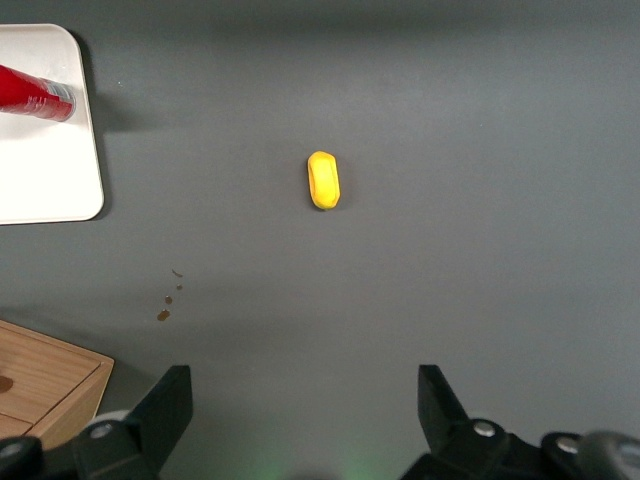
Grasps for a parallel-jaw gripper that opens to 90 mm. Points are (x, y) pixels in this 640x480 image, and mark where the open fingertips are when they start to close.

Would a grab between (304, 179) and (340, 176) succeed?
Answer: Yes

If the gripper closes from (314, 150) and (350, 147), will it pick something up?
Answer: No

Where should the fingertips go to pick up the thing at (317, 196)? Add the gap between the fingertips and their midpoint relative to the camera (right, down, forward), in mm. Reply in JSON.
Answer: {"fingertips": [[302, 183], [343, 177]], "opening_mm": 60, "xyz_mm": [-2, -88, 567]}

